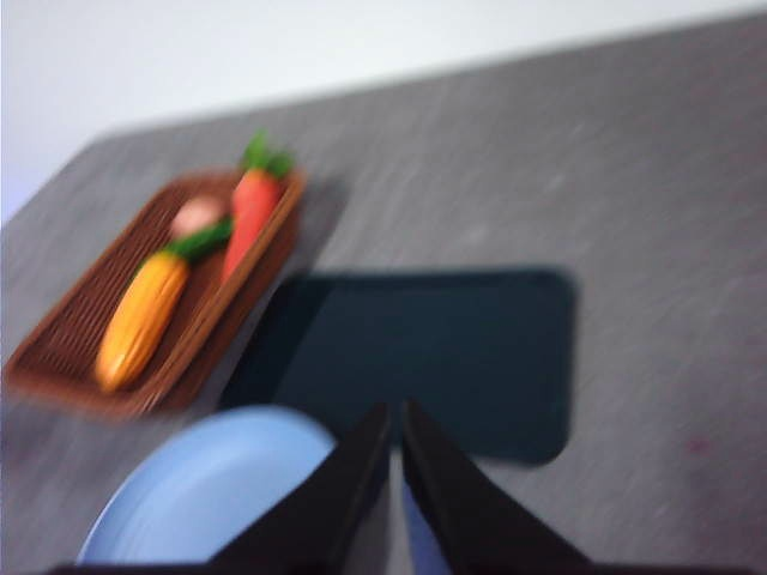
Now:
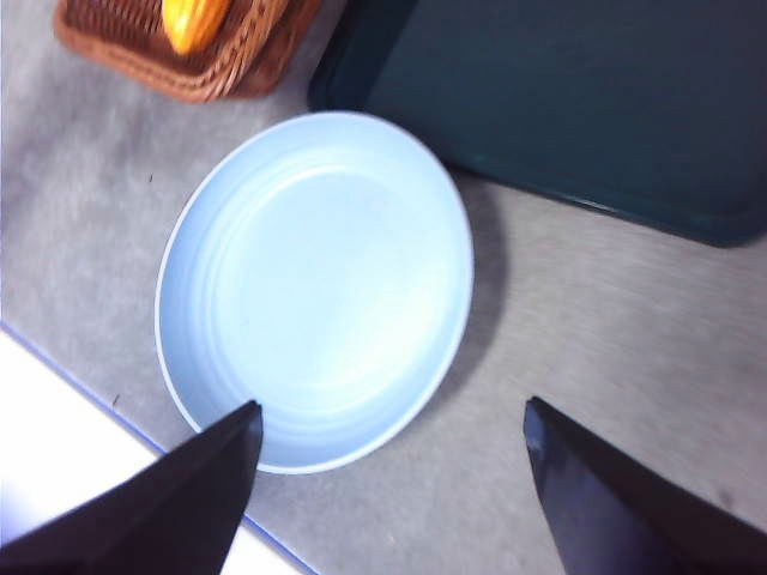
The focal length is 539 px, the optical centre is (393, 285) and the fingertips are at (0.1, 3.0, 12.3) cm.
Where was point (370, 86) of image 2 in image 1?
[276, 385]
